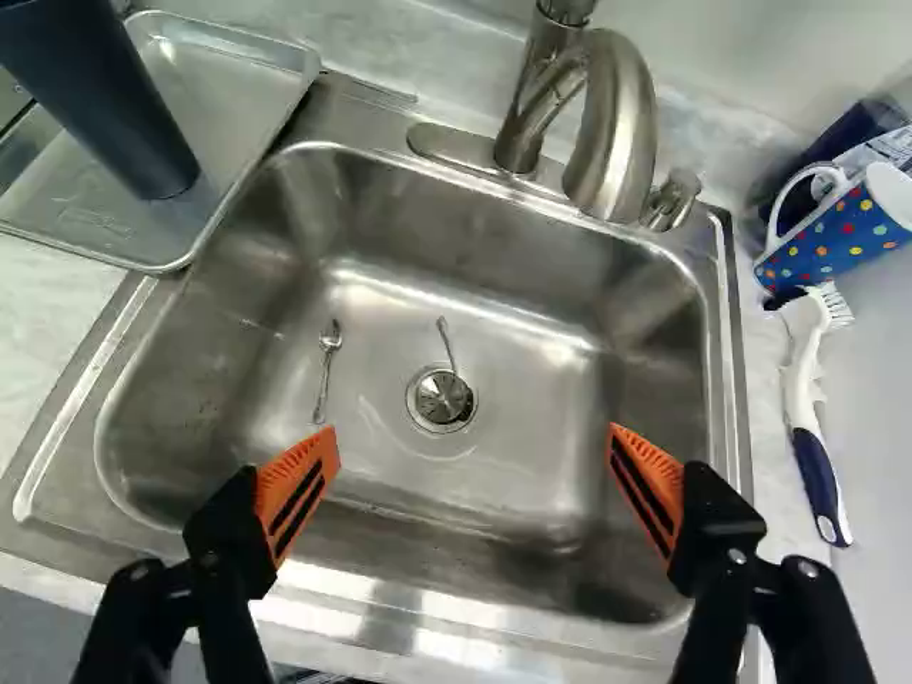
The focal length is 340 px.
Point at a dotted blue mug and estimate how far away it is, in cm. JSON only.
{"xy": [834, 242], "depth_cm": 35.0}
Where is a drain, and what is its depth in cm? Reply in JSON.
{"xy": [442, 402], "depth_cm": 54.1}
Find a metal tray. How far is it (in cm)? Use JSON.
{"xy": [232, 84], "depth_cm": 39.7}
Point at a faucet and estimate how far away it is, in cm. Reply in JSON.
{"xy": [606, 181], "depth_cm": 18.8}
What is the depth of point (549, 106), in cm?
29.8
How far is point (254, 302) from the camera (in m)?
0.427
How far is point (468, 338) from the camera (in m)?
0.576
